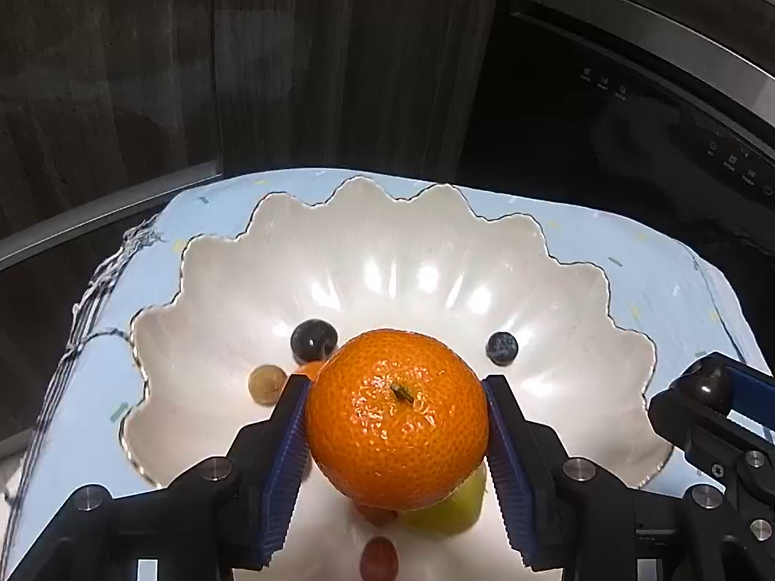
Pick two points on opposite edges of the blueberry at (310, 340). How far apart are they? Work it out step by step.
Physical size ~ 2.8 cm
Endpoints: (291, 344), (337, 335)
Size in pixels = sqrt((337 - 291)**2 + (344 - 335)**2) = 47 px
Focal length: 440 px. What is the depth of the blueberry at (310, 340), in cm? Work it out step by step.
Distance = focal length * physical size / size in pixels = 440 * 2.8 / 47 = 26.2 cm
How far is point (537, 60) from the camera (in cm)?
53.8
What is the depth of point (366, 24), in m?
0.504
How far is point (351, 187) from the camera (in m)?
0.302
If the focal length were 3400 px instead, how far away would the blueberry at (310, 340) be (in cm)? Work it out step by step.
Distance = focal length * physical size / size in pixels = 3400 * 2.8 / 47 = 202.6 cm
